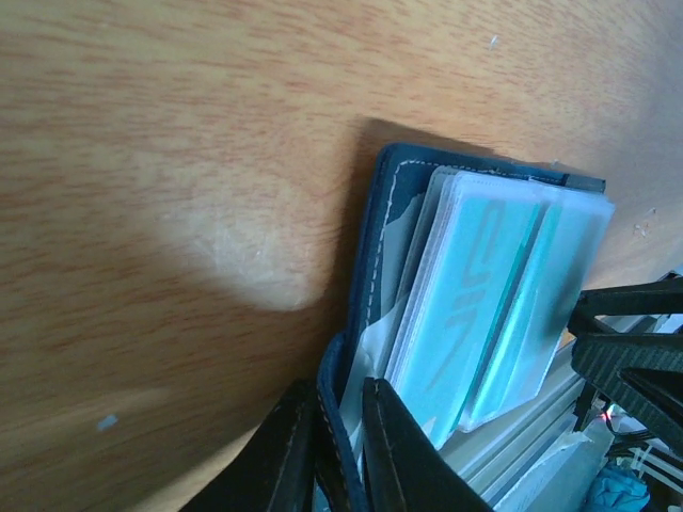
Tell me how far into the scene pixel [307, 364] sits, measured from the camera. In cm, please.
9.9 centimetres, roughly.
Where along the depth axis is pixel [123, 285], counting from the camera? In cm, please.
The depth is 6.3 centimetres.
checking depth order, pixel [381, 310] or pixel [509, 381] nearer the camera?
Looks like pixel [381, 310].
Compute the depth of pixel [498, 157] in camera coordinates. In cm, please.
I'd say 12.5 centimetres.
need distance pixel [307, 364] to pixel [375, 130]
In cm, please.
Roughly 5.5 centimetres in a straight line.
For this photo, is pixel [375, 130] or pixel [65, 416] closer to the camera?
Going with pixel [65, 416].
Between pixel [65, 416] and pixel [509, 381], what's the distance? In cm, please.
It's about 14.7 centimetres.
